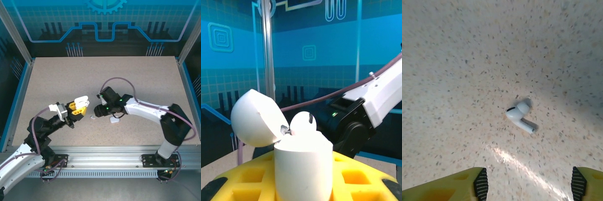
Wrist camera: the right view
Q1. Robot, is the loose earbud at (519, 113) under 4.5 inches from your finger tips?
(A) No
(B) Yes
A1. B

